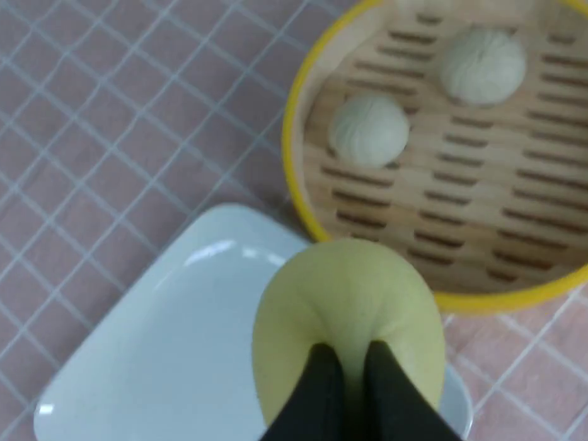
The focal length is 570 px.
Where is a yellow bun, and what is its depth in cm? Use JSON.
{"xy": [348, 297], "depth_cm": 11.8}
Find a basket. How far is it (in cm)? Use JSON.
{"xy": [510, 204], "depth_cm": 35.6}
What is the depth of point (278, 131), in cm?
43.2
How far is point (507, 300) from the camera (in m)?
0.31
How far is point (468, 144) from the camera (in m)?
0.37
